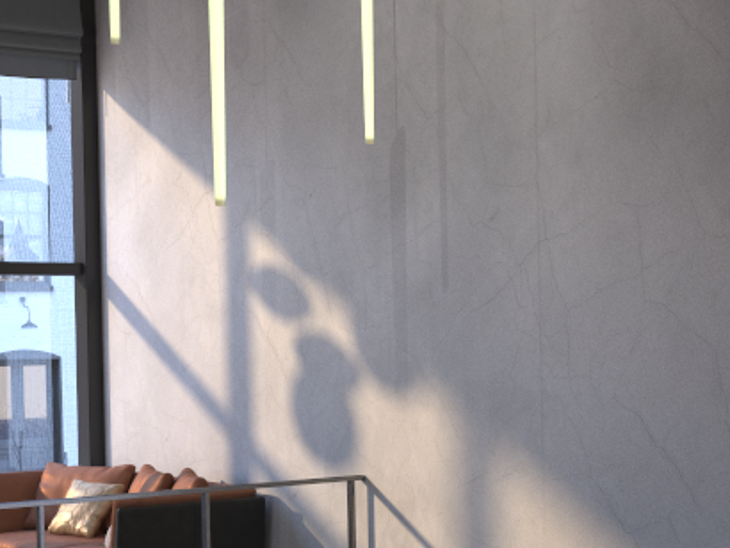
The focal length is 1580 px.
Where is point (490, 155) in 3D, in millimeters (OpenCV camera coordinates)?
(536, -502, 6726)

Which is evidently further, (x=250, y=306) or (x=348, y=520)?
(x=250, y=306)

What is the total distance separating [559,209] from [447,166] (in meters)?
0.82

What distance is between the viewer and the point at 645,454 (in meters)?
5.87

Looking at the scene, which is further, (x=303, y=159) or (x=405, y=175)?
(x=303, y=159)

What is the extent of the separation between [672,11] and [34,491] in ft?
18.4

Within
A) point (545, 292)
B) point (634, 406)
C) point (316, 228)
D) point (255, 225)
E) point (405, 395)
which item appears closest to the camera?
point (634, 406)

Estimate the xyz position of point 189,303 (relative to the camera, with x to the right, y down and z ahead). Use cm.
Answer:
(-100, 17, 919)

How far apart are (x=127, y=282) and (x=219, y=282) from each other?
1259mm

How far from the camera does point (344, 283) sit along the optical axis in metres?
7.73

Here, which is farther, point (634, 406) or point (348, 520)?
point (348, 520)

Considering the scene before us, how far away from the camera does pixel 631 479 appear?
594 cm

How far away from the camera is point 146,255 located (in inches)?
381

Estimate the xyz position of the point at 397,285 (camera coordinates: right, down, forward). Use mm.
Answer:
(155, 55, 7330)

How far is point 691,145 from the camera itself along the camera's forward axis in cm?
568

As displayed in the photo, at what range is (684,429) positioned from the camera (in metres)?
5.69

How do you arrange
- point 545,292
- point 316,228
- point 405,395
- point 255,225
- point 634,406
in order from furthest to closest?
point 255,225
point 316,228
point 405,395
point 545,292
point 634,406

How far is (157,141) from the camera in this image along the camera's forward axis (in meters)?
9.55

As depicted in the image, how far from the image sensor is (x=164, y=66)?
9469 millimetres

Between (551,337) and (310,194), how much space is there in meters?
2.05

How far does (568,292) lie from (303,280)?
2123 mm

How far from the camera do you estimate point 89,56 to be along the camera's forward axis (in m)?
10.3

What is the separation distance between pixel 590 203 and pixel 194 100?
357 cm
